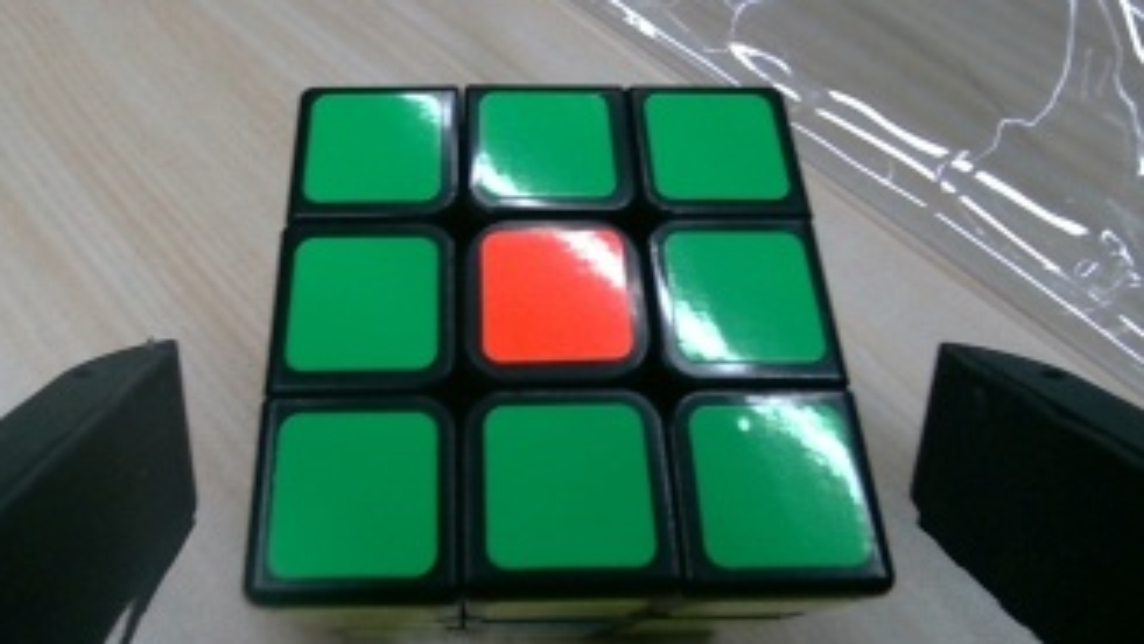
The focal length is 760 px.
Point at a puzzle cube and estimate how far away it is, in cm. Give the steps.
Position in the image: (558, 330)
Opposite edges: (271, 360), (841, 360)
Size in pixels = 841 - 271 = 570 px
Physical size ≈ 5.5 cm
Depth = focal length · physical size / size in pixels = 760 · 5.5 / 570 = 7.3 cm
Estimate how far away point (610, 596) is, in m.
0.07
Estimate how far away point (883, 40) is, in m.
0.17
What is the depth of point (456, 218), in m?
0.08
